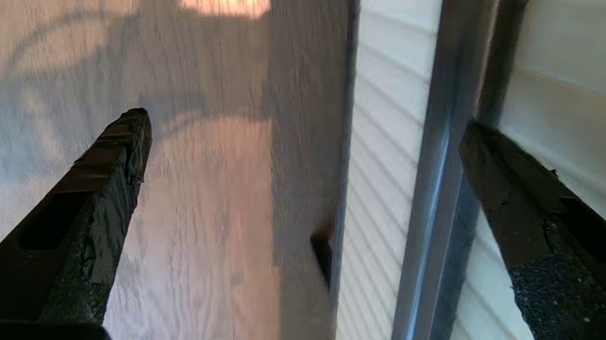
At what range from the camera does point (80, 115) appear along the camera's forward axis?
0.38m

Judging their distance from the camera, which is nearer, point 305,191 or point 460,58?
point 460,58

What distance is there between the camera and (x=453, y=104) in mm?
155

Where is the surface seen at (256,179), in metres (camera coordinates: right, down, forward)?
(-0.051, 0.010, 0.447)

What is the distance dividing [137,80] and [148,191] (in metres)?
0.12

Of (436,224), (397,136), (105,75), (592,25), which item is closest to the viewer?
(592,25)

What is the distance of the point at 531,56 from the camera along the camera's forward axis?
13.0 centimetres

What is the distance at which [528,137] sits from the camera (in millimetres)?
136

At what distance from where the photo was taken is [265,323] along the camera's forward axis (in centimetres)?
54.3

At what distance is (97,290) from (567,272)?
3.81 inches

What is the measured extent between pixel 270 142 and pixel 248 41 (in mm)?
106

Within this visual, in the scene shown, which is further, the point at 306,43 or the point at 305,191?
the point at 305,191

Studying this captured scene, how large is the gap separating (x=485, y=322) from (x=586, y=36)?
0.11m

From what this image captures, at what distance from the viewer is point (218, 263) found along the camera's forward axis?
0.49 metres

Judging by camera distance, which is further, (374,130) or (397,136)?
(374,130)

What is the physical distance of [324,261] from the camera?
47.5cm

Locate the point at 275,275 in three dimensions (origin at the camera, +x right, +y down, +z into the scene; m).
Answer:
(-0.034, 0.128, 0.511)

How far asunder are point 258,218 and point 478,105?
350 mm

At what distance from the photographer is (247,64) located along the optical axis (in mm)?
391

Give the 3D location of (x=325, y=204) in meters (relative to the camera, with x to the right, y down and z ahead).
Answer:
(0.024, 0.039, 0.480)

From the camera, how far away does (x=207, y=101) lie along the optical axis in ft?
1.30

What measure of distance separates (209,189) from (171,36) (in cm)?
16.3

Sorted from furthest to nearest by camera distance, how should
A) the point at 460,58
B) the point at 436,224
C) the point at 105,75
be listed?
the point at 105,75 > the point at 436,224 > the point at 460,58
